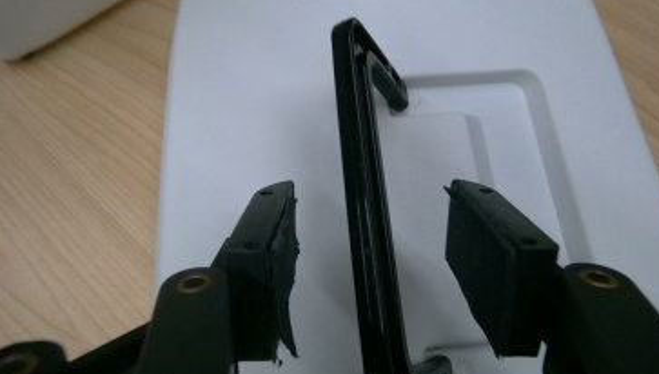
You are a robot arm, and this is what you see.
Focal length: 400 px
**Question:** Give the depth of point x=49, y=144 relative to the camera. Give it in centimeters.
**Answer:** It's 17.1cm away.

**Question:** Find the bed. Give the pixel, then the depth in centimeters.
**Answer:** The camera can't see the bed from here.

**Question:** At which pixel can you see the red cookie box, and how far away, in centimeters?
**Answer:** This photo doesn't show any red cookie box.

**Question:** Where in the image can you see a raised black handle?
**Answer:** x=365, y=191

